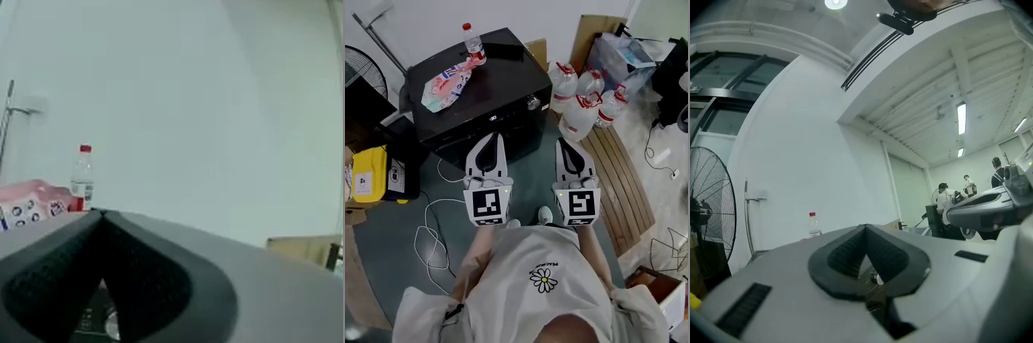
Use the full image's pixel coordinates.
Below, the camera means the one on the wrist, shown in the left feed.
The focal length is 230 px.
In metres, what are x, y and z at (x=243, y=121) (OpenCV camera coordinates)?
(0.388, -0.252, 1.250)

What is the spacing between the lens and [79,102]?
1.02m

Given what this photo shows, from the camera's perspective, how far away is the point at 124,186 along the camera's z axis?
44.06 inches

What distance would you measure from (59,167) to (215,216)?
811 millimetres

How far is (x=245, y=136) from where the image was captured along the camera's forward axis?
1259 millimetres

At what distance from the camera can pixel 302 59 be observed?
4.397 feet

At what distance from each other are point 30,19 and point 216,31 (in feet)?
3.47

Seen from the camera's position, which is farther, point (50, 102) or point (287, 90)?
point (287, 90)

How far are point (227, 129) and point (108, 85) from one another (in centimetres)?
65.0

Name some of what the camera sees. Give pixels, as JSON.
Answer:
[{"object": "dial", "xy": [115, 324]}]

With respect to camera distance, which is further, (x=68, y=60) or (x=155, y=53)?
(x=155, y=53)

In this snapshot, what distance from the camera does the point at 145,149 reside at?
1.13 metres

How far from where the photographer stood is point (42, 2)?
89.7cm

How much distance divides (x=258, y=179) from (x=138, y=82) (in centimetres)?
81.8

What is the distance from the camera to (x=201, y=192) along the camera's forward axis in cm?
122.2

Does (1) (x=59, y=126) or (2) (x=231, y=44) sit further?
(2) (x=231, y=44)

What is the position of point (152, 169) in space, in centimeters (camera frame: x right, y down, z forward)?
(-9.1, -1.0, 114.5)

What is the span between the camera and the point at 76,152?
3.424 ft
